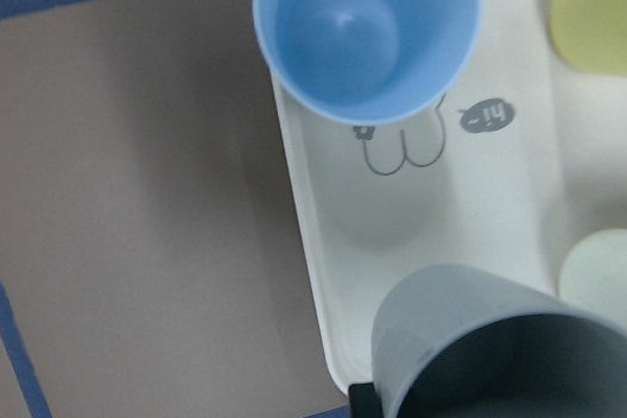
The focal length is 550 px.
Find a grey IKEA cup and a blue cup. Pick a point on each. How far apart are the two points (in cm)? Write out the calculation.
Grey IKEA cup: pixel (519, 378), depth ~ 21.1 cm
Blue cup: pixel (366, 17), depth ~ 25.6 cm
Offset in the image plane ~ 16.5 cm
Depth offset = 25.6 - 21.1 = 4.5 cm
Straight-line distance = sqrt(offset in the image plane**2 + depth offset**2) = sqrt(16.5**2 + 4.5**2) = 17.1 cm
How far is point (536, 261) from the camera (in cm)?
29.7
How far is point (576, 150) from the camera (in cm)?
28.7
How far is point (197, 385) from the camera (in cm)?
29.0
